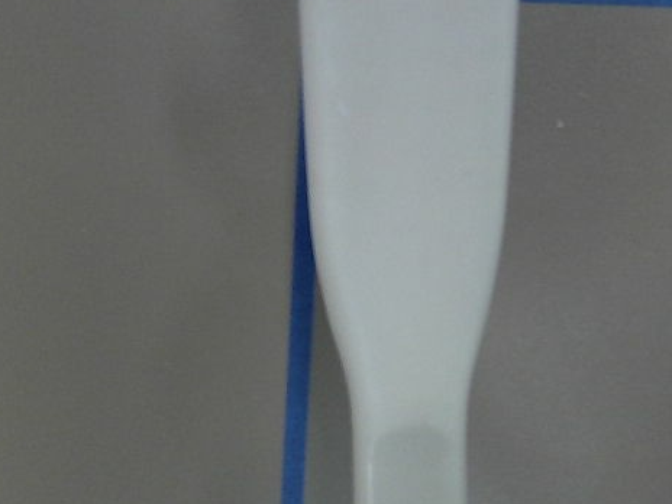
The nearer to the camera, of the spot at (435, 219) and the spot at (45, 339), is the spot at (435, 219).
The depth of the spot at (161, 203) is 11.2 in.
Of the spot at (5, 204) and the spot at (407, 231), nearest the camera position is the spot at (407, 231).
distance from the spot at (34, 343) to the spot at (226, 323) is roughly 3.5 in
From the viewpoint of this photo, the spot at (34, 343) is 11.9 in away.
